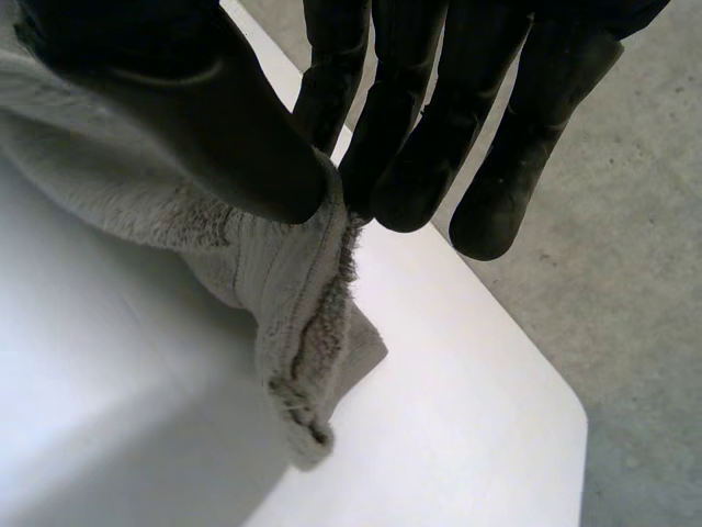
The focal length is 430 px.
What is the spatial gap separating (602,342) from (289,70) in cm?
69.6

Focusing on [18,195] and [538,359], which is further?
[538,359]

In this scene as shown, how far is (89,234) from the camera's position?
326mm

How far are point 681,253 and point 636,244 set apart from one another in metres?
0.05

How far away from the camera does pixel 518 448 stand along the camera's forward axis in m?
0.51

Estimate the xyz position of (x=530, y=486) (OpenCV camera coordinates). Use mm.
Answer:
(206, 255, 482)

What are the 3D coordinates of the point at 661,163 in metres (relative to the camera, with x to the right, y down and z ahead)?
(0.415, -0.128, 0.564)

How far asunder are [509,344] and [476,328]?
0.07m

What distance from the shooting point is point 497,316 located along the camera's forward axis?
68.7 cm

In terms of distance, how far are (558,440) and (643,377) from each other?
18.3cm

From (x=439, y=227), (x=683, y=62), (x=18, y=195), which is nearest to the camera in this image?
(x=18, y=195)

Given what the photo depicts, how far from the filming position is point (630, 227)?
1.972 feet

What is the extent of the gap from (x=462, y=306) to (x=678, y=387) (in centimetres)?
33.2

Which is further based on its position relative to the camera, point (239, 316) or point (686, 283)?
point (686, 283)

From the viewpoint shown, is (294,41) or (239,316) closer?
(239,316)

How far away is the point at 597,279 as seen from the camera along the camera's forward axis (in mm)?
641

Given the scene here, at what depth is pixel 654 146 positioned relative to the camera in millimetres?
564

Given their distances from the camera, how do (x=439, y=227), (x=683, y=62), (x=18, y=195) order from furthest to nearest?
1. (x=439, y=227)
2. (x=683, y=62)
3. (x=18, y=195)

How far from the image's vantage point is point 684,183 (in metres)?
0.56

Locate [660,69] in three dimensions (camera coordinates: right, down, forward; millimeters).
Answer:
(396, -240, 540)

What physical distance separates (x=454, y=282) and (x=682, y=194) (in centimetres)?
31.8

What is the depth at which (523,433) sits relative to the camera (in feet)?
1.77

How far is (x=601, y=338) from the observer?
25.93 inches
